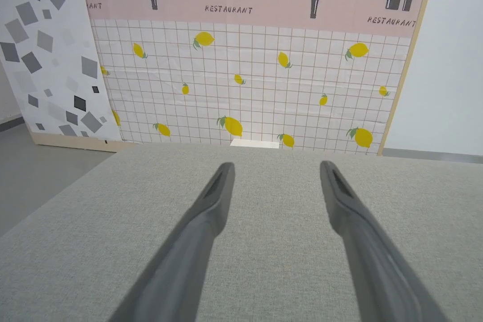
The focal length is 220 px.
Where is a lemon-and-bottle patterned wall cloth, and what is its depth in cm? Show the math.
Position in the image: (275, 70)
Edge pixels: (104, 77), (400, 77)
Apparent size = 400 - 104 = 296 px
True size ≈ 124.3 cm
Depth = focal length * true size / apparent size = 220 * 124.3 / 296 = 92.4 cm
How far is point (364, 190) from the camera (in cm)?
35.4
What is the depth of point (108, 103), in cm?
97.7
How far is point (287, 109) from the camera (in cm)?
94.8
